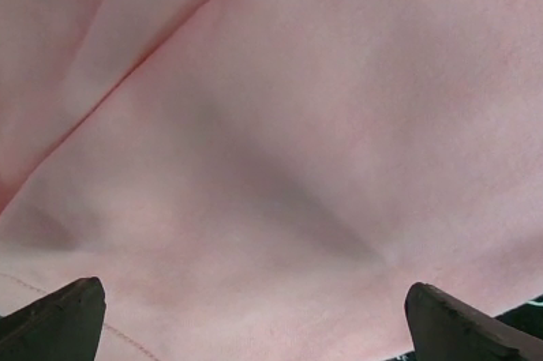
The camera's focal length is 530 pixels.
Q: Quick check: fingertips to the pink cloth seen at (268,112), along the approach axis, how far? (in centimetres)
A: That'd be 2.5 cm.
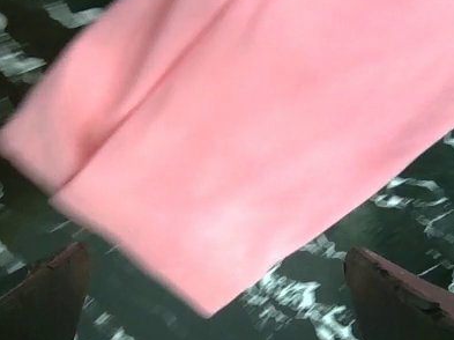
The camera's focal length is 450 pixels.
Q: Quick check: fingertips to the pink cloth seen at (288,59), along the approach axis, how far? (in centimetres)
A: That'd be 12.0 cm.
